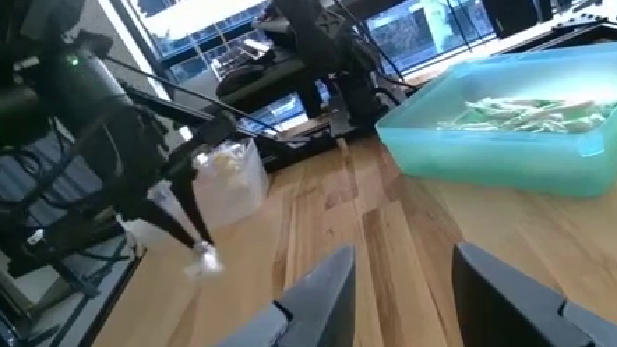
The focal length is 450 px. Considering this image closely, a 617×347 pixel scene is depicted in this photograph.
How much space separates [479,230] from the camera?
1.253 feet

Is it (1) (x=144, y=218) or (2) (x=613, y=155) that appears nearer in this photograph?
(2) (x=613, y=155)

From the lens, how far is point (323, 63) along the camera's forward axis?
64.1cm

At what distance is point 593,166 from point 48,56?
0.440 metres

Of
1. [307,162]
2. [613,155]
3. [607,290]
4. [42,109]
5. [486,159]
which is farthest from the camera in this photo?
[307,162]

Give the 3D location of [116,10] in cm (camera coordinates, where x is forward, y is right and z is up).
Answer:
(348.3, -136.5, 117.8)

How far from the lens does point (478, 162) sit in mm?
421

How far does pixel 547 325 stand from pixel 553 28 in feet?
2.472

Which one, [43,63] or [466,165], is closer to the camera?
[43,63]

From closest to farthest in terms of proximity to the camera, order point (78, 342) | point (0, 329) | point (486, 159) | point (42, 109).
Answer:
point (42, 109), point (486, 159), point (78, 342), point (0, 329)

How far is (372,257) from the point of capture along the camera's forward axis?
419 millimetres

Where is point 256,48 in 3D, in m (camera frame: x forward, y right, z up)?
(1.274, -0.137, 0.343)

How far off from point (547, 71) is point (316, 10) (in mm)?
301

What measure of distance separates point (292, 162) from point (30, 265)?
0.471 metres

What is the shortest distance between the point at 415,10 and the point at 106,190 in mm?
3560

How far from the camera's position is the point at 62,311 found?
2730 mm

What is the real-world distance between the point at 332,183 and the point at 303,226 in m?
0.090

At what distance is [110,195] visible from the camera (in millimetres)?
403

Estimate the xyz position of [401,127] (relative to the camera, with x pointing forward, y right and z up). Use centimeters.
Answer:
(53.0, 11.1, 5.5)

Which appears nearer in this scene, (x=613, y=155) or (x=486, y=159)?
(x=613, y=155)

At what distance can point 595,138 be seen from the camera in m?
0.316

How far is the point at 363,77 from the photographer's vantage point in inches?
26.08

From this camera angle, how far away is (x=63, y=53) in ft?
1.280
